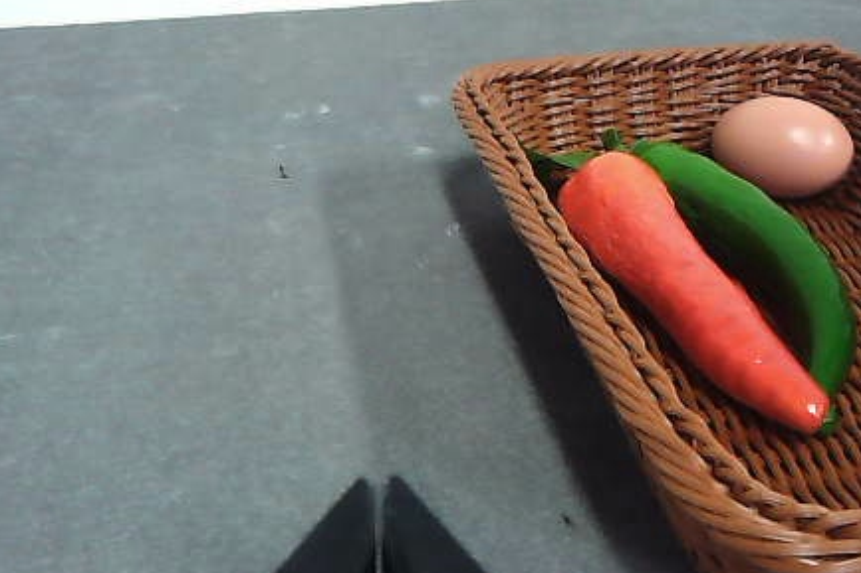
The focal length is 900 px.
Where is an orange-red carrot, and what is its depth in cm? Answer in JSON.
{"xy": [617, 211], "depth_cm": 33.7}
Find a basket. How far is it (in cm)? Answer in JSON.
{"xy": [856, 524], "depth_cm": 18.7}
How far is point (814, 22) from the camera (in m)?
0.654
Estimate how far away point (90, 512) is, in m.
0.284
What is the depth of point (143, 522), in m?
0.280
